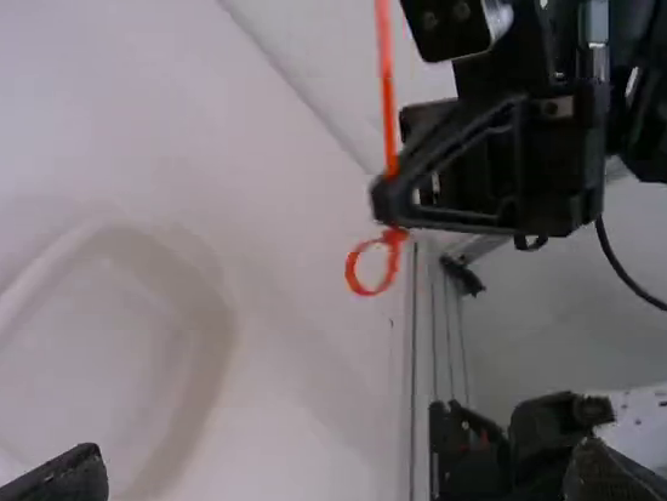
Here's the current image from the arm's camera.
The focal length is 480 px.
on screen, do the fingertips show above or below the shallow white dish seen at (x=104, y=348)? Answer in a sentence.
The fingertips appear below the shallow white dish seen at (x=104, y=348) in the photo.

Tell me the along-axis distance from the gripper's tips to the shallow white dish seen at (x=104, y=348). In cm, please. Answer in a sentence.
Projected onto the approach axis, the distance from the fingertips to the shallow white dish seen at (x=104, y=348) comes to 20.2 cm.

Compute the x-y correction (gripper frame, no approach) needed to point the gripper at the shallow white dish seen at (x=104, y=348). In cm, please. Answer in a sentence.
Aligning the claw with the shallow white dish seen at (x=104, y=348) in gripper coordinates takes 15.8 cm left and 10.1 cm down.

